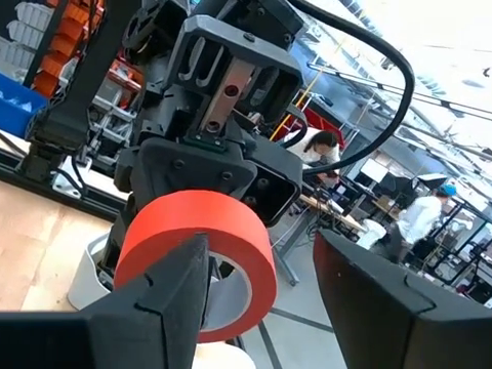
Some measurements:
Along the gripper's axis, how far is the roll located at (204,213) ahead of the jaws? Around 1.0 centimeters to go.
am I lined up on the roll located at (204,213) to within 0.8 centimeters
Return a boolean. False
